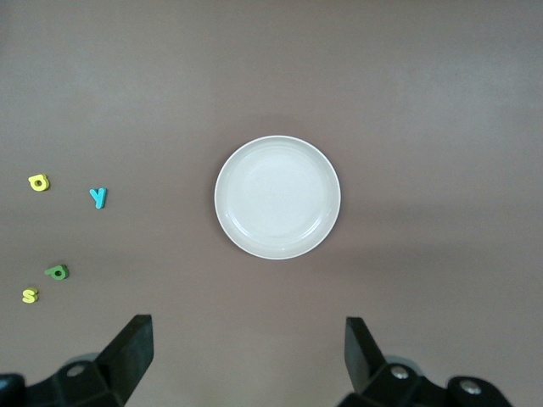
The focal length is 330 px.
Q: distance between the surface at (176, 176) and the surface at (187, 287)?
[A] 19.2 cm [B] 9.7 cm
A

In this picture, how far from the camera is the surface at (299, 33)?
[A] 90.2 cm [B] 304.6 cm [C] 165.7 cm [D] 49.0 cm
D

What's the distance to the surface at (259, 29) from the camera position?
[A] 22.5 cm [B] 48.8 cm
B

